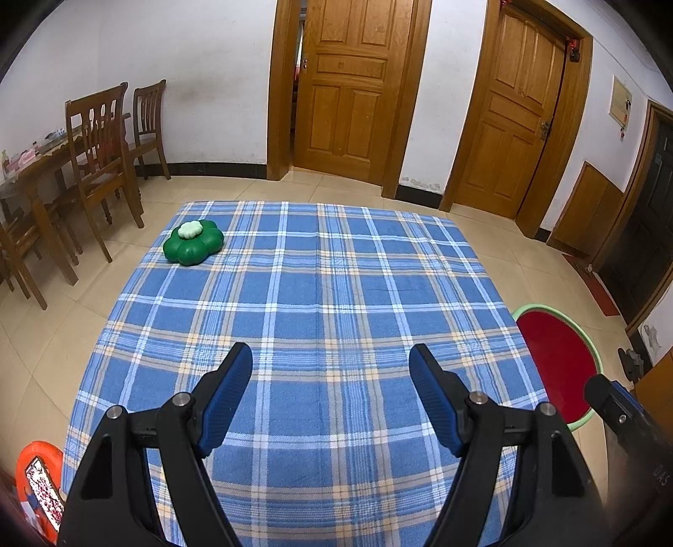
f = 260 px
Input: How far is the spot at pixel 497,272 from where the picture was taken? I need it in centimetres.
Output: 134.3 cm
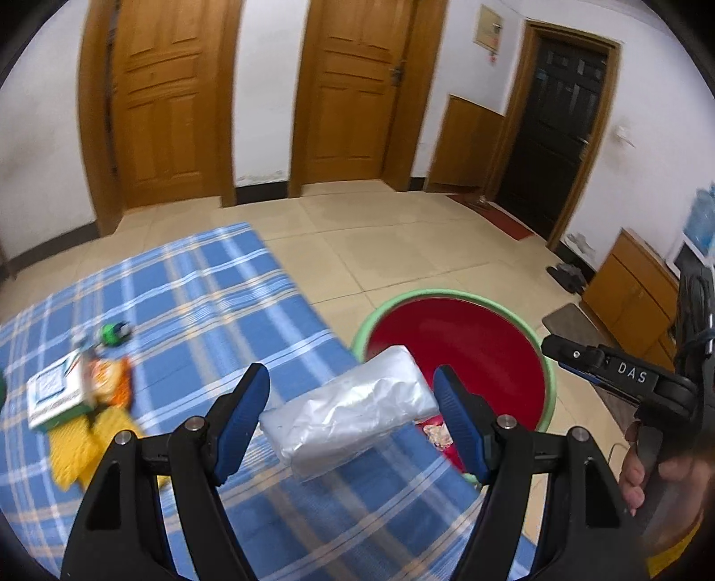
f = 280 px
Input: How far is the soft bag at 353,409 from where the picture was taken? I need it in centimetres.
Output: 10.0 cm
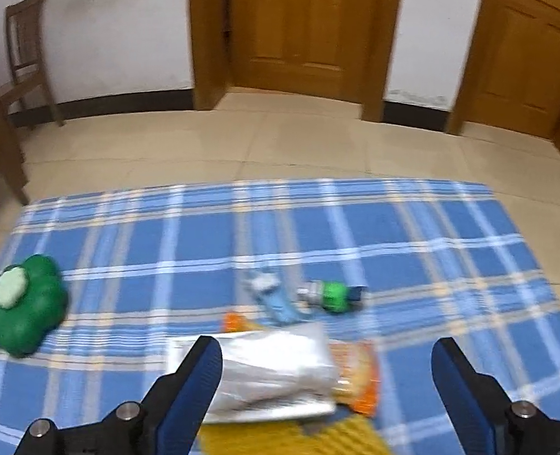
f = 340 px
Input: How far is the spot at pixel 424,141 from where the picture was taken? I need it in centimetres.
Output: 152.8 cm
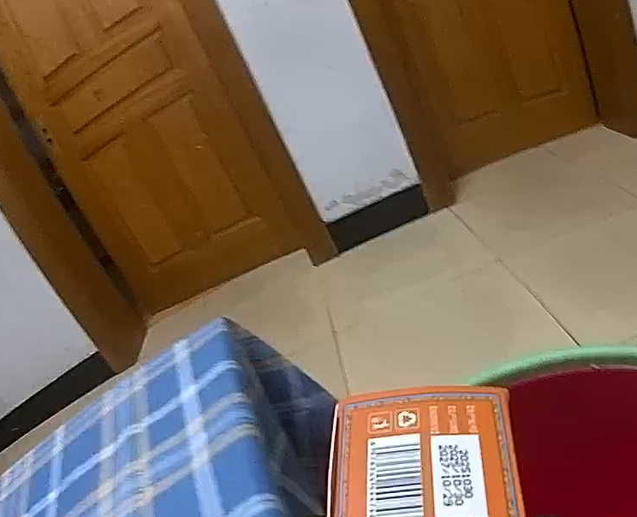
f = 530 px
Input: How far is the spot at pixel 459,275 from where the picture was taken? I need it in centimetres.
Output: 142.0 cm
